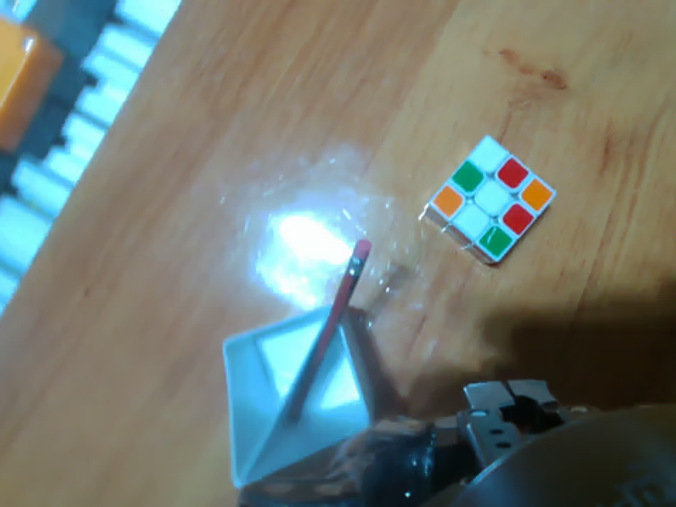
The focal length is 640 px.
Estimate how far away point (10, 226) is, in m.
0.428
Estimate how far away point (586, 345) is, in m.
0.430
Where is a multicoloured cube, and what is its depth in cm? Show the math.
Pixel: (493, 197)
Edges: (455, 172), (524, 232)
Span in pixels = sqrt((524 - 455)^2 + (232 - 172)^2) = 91 px
True span: about 5.4 cm
Depth = focal length * true span / span in pixels = 640 * 5.4 / 91 = 38.0 cm
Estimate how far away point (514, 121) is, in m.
0.434
